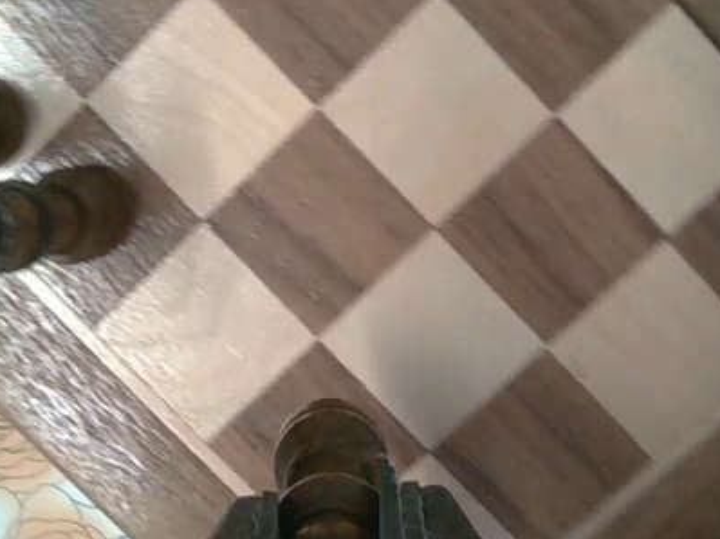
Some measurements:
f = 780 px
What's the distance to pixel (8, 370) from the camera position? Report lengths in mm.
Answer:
I'd say 147 millimetres.
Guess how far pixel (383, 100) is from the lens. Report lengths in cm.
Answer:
Its depth is about 14.0 centimetres.
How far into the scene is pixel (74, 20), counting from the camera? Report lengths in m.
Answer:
I'd estimate 0.137 metres.
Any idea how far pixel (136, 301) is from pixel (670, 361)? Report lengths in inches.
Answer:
I get 4.0 inches.
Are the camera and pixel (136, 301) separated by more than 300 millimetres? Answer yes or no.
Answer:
No
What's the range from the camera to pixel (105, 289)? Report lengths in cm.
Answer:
Depth: 14.5 centimetres.
